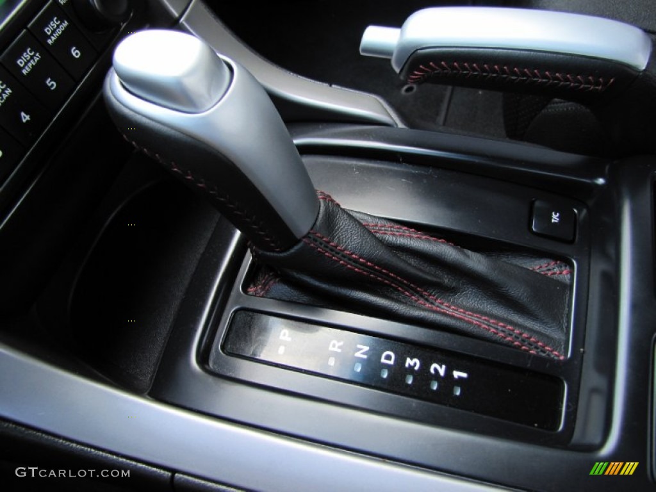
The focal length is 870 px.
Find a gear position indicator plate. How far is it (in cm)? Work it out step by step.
Location: (399, 369)
Opposite edges: (228, 332), (562, 405)
Size in pixels = √((562 − 228)² + (405 − 332)²) = 342 px
Real size ≈ 15.7 cm
Distance from the camera = focal length × real size ÷ size in pixels = 870 × 15.7 ÷ 342 = 39.9 cm
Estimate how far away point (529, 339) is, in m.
0.41
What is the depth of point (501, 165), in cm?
45.3
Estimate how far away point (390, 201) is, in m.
0.45
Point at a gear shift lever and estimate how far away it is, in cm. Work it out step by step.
Location: (308, 224)
Opposite edges: (111, 73), (561, 359)
Size in pixels = √((561 − 111)² + (359 − 73)²) = 533 px
Real size ≈ 22.6 cm
Distance from the camera = focal length × real size ÷ size in pixels = 870 × 22.6 ÷ 533 = 36.9 cm
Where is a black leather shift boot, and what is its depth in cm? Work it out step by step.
Location: (421, 282)
Opposite edges: (253, 250), (568, 313)
Size in pixels = √((568 − 253)² + (313 − 250)²) = 321 px
Real size ≈ 15.2 cm
Distance from the camera = focal length × real size ÷ size in pixels = 870 × 15.2 ÷ 321 = 41.2 cm
